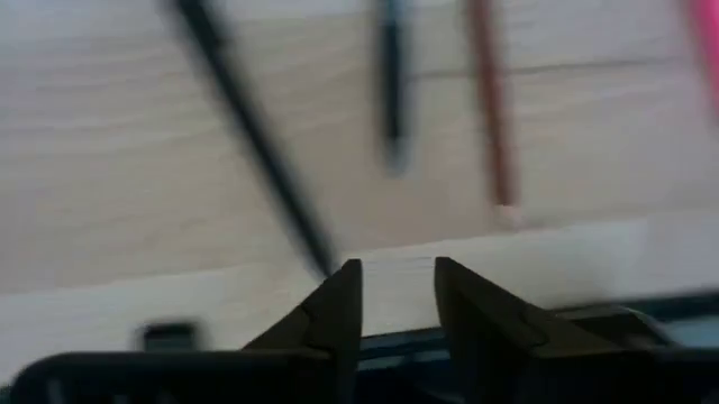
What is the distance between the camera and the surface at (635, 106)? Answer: approximately 15.5 cm
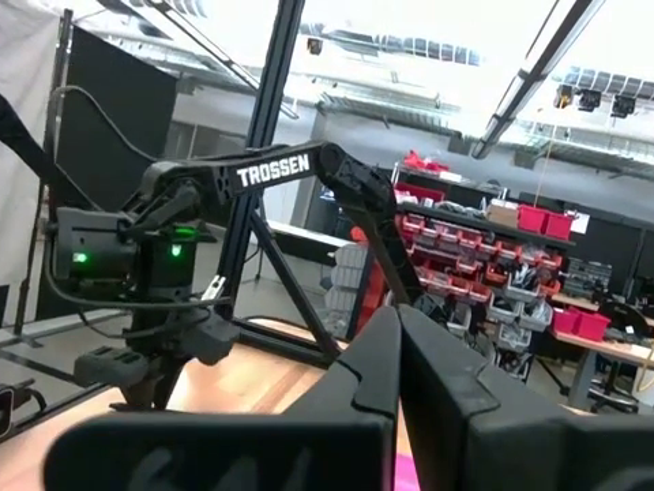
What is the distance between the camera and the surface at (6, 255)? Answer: approximately 230.4 cm
